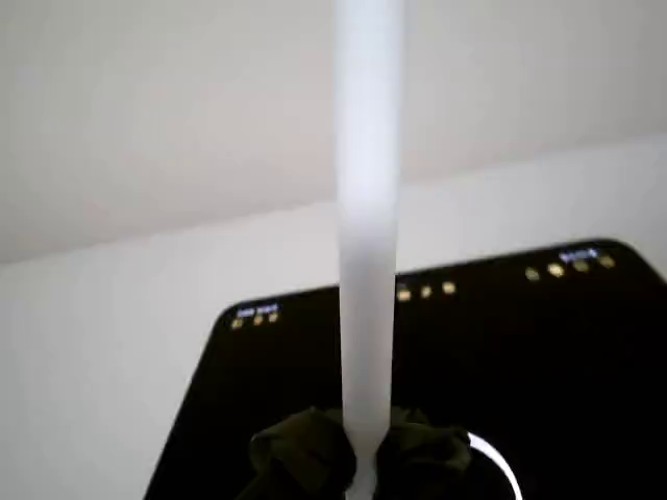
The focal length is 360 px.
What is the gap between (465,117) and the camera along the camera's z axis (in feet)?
0.96

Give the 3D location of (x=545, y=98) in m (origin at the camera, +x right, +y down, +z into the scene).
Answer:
(0.189, -0.137, 0.283)

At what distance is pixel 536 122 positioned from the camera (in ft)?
0.96

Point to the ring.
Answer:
[499, 463]

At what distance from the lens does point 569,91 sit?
27.9 centimetres

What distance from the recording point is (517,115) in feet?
0.95

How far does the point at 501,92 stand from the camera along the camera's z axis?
28.2cm

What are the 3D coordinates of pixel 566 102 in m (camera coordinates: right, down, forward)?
(0.206, -0.134, 0.283)

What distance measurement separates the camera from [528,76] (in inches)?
10.87

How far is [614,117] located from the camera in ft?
0.93

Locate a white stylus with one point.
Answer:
[369, 208]

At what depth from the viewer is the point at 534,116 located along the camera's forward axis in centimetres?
29.0
